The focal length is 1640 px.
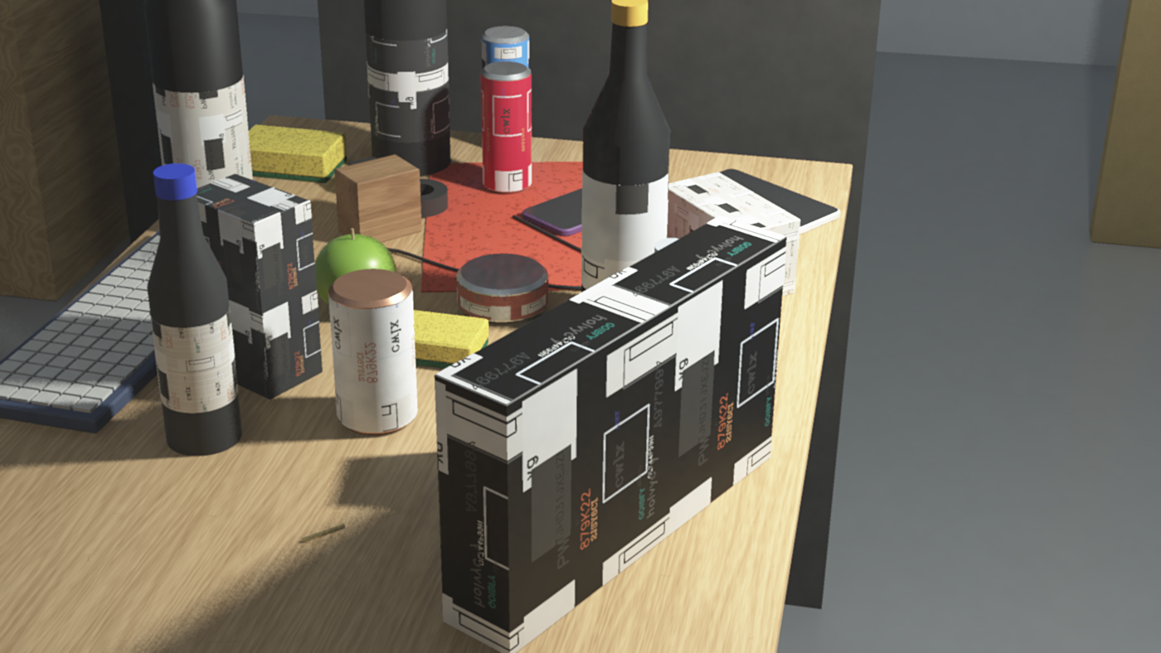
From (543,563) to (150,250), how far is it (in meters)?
0.687

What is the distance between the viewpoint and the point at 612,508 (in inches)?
44.58

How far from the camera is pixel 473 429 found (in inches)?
40.25

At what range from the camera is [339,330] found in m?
1.291

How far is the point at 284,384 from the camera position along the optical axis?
1.386m

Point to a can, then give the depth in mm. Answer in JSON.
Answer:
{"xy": [506, 127], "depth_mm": 1726}

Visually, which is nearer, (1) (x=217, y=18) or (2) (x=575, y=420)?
(2) (x=575, y=420)

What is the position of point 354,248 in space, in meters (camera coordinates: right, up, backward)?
(-0.205, 0.071, -1.486)

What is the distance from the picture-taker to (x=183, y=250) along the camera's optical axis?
1.231 meters

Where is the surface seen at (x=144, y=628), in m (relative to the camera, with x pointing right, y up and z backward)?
(-0.294, -0.204, -1.109)

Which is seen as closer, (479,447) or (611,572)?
(479,447)

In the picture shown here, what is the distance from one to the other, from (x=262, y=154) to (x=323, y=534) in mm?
696

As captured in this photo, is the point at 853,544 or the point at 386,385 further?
the point at 853,544

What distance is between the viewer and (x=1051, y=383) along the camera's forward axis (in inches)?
118.33

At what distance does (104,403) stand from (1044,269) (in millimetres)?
2495

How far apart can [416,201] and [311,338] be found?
306mm

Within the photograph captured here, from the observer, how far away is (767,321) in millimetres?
1232

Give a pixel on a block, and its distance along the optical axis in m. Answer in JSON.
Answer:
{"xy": [379, 198], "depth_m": 1.635}

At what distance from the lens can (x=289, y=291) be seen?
4.455 feet
